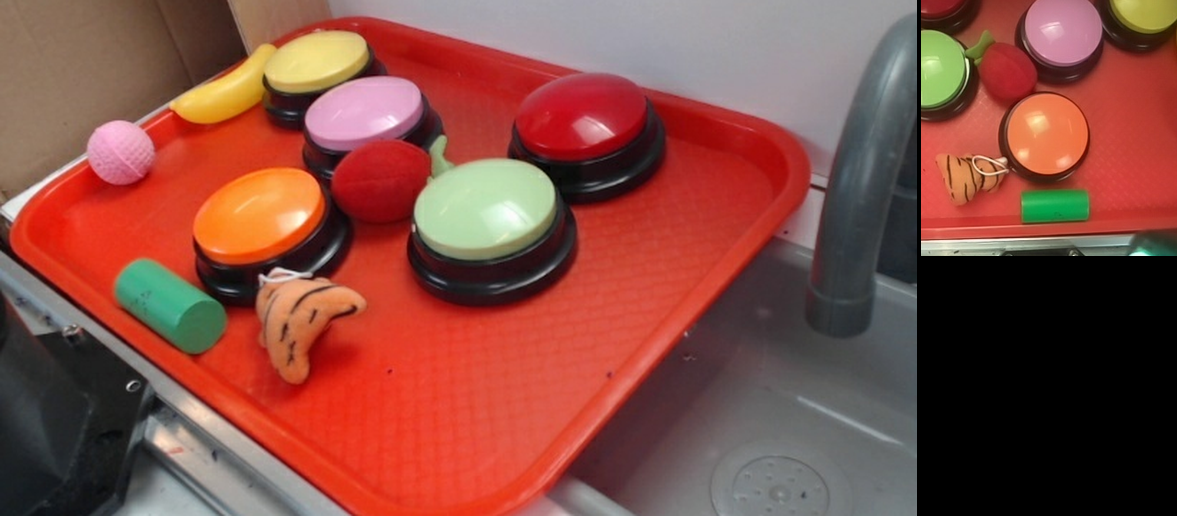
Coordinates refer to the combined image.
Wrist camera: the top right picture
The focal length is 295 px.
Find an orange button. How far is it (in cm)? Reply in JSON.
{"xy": [1046, 133], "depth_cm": 25.8}
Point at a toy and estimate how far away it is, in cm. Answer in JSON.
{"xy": [967, 177], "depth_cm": 25.0}
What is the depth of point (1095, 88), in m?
0.299
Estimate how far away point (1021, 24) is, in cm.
27.2
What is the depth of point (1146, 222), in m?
0.285
